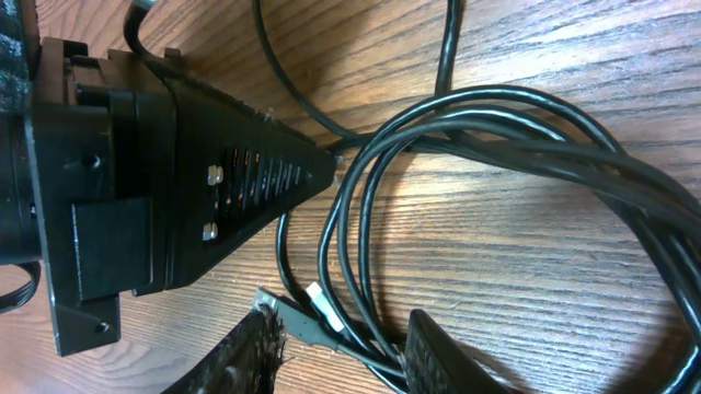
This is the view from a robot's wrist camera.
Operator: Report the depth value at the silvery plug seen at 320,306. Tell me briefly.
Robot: Along the camera's viewing axis, the silvery plug seen at 320,306 is 7.2 in out.
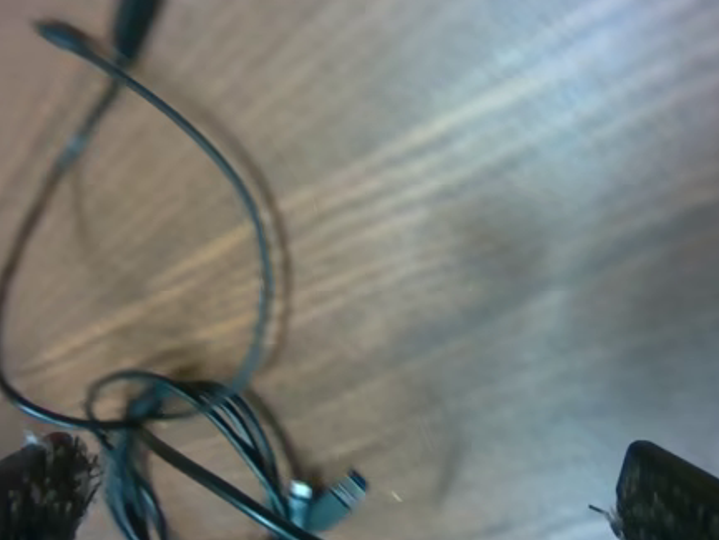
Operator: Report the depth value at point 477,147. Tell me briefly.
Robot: Along the camera's viewing axis, point 477,147 is 7.5 in out.
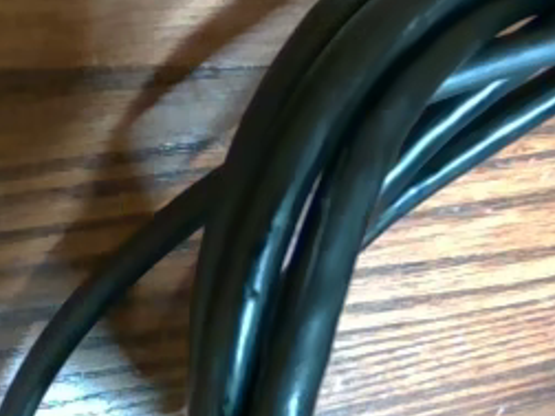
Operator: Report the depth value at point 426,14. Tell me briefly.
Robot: Along the camera's viewing axis, point 426,14 is 2.9 in out.
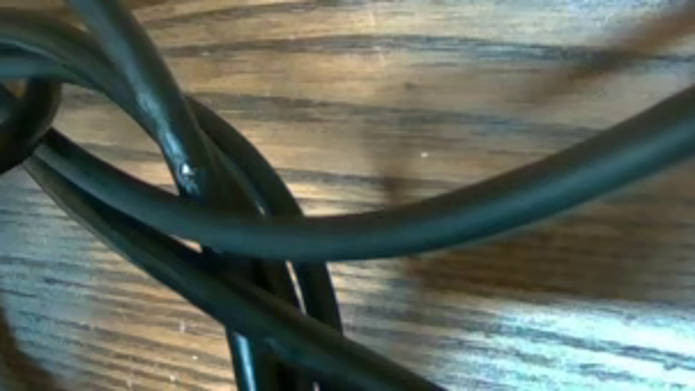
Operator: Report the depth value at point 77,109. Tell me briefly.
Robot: Along the camera's viewing axis, point 77,109 is 5.1 in out.
